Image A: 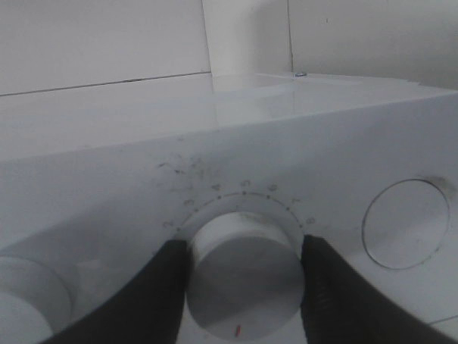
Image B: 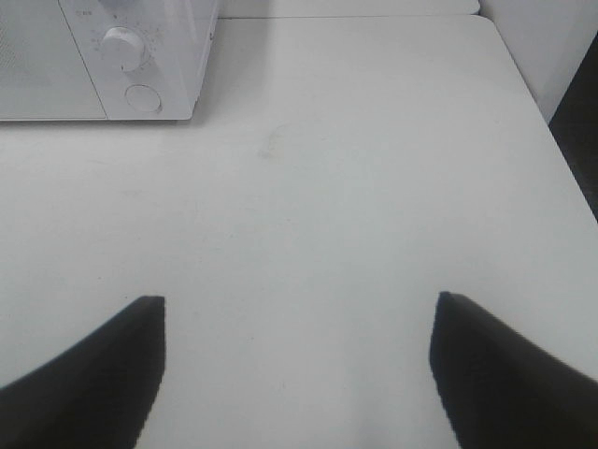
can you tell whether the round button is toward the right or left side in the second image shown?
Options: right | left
left
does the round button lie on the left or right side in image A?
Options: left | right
right
